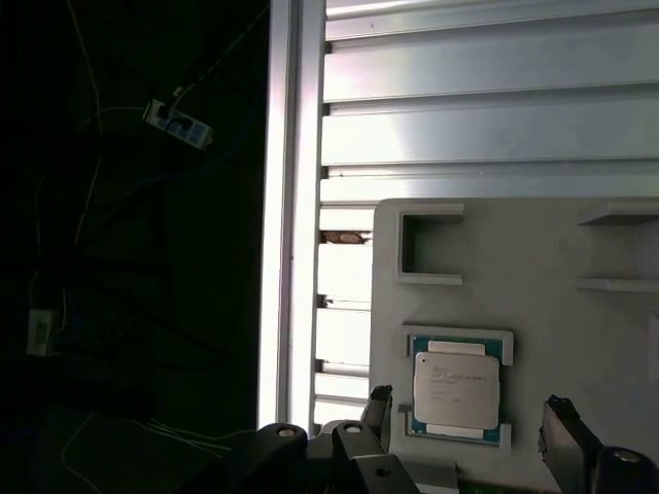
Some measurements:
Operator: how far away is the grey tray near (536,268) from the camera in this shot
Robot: 20.7 cm from the camera.
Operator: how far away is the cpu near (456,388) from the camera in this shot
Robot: 20.8 cm from the camera.
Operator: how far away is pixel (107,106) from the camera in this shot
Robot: 124.6 cm from the camera.
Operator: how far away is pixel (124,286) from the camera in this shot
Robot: 121.3 cm from the camera.
